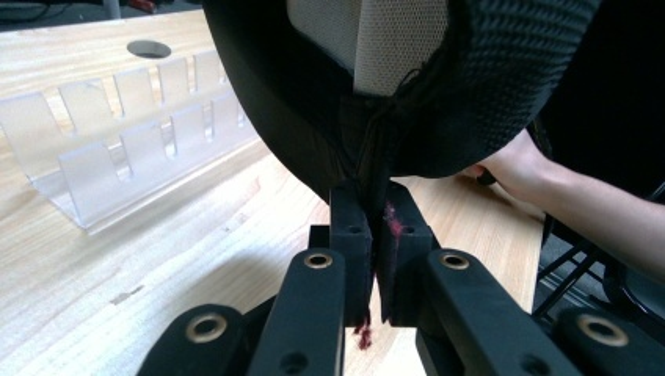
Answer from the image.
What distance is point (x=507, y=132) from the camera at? Approx. 3.3 in.
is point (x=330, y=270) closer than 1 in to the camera No.
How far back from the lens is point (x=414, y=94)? Approx. 2.9 in.
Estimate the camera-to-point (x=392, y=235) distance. Approx. 3.3 in.
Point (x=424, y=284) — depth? Approx. 3.0 in.
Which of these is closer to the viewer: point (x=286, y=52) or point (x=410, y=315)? Point (x=410, y=315).
